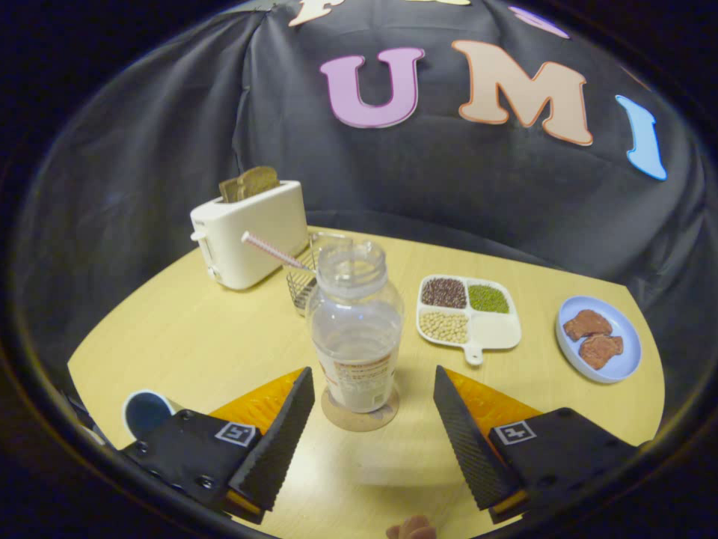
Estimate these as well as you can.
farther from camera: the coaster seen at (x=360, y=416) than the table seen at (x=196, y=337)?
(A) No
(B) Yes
A
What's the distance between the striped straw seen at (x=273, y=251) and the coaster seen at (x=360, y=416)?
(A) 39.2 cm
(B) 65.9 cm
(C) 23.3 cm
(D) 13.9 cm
C
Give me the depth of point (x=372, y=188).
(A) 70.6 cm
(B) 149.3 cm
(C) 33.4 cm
A
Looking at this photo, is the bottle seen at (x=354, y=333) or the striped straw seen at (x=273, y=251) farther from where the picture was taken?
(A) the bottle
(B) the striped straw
B
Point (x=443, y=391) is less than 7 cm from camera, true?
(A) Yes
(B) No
B
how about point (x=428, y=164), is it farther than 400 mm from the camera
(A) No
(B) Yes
B
